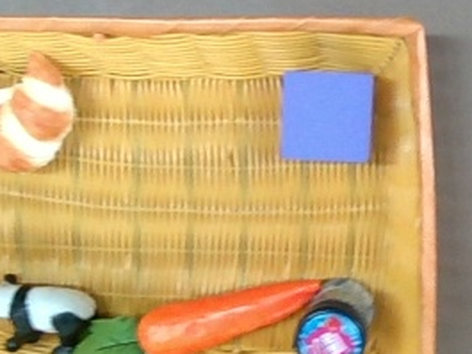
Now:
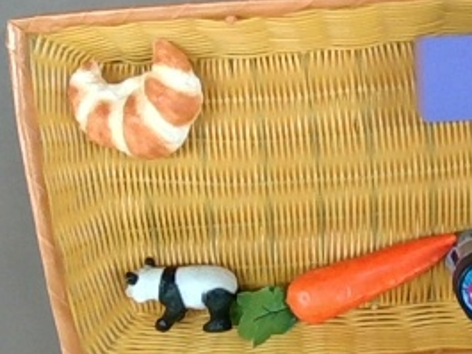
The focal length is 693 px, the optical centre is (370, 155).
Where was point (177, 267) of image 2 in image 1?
[33, 287]
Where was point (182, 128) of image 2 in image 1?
[48, 144]
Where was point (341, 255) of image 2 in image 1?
[206, 291]
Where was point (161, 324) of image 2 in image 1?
[10, 344]
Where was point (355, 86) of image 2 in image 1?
[233, 117]
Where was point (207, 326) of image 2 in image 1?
[55, 351]
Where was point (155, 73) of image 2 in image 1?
[24, 86]
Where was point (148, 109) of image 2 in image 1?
[10, 120]
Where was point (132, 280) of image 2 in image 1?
out of view
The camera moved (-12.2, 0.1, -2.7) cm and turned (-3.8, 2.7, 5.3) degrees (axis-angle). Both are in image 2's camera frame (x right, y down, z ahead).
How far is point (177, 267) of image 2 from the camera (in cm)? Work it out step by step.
Same point in image 1: (33, 287)
Lens distortion: small
With the camera's turn undone = (33, 287) rotated by (3.8, -2.7, -5.3) degrees = (8, 275)
Disparity in x = 8 - 177 = -169 px
Pixels from centre = 8 - 370 = -362 px
Depth = (focal length * move right - pixels from centre * move ahead) / disparity = (693 * (-12.2) - (-362) * (-2.7)) / (-169) = (-8454.6 - 977.4) / (-169) = -9432 / (-169) = 55.8 cm
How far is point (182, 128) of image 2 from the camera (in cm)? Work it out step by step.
Same point in image 1: (48, 144)
Lens distortion: small
With the camera's turn undone = (48, 144) rotated by (3.8, -2.7, -5.3) degrees = (5, 129)
Disparity in x = 5 - 182 = -177 px
Pixels from centre = 5 - 370 = -365 px
Depth = (focal length * move right - pixels from centre * move ahead) / disparity = (693 * (-12.2) - (-365) * (-2.7)) / (-177) = (-8454.6 - 985.5) / (-177) = -9440.1 / (-177) = 53.3 cm
